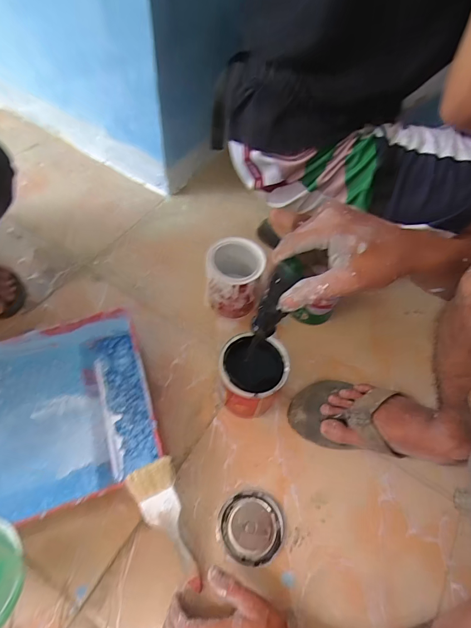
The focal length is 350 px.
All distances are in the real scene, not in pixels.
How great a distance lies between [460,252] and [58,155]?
0.92 metres

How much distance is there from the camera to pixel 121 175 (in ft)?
2.94

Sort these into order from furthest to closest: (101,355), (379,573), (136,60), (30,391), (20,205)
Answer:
(20,205) → (136,60) → (101,355) → (30,391) → (379,573)

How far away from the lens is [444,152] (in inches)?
18.40

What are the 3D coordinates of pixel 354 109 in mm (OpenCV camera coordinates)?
(164, -282, 484)

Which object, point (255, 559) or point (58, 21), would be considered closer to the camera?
point (255, 559)

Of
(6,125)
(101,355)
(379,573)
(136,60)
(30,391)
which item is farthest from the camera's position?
(6,125)

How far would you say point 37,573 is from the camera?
0.47m

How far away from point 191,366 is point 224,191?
1.464ft

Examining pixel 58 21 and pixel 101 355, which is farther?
pixel 58 21

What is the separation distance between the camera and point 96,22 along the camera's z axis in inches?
26.22

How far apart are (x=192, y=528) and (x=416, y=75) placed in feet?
2.29

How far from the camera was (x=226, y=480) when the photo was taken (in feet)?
1.78

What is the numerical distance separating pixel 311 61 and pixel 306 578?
0.70m

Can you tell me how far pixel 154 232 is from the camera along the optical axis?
796mm

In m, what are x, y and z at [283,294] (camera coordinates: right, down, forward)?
(0.046, -0.018, 0.336)

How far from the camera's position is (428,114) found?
0.71 meters

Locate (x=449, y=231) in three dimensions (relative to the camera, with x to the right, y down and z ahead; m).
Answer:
(0.301, -0.117, 0.494)

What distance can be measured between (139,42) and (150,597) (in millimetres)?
911

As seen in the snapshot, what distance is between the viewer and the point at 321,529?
0.52 m

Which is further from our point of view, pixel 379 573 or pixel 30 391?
pixel 30 391

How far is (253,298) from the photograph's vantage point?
2.132 feet

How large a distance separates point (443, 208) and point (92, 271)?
0.64 m
